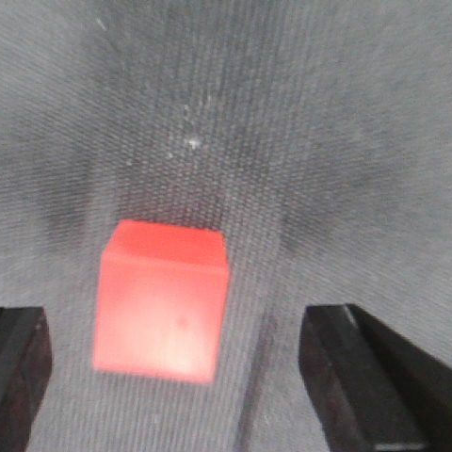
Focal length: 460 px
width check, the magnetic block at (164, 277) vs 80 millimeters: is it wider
nope

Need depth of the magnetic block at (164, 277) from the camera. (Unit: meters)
approx. 0.12 meters

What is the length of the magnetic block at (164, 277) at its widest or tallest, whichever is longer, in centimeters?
approx. 5 centimeters

